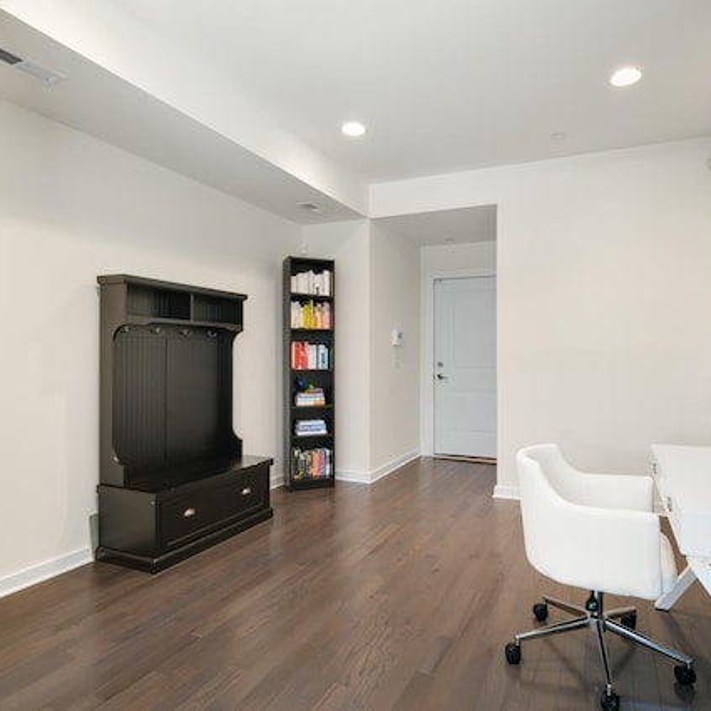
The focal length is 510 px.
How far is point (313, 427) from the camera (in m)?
4.602
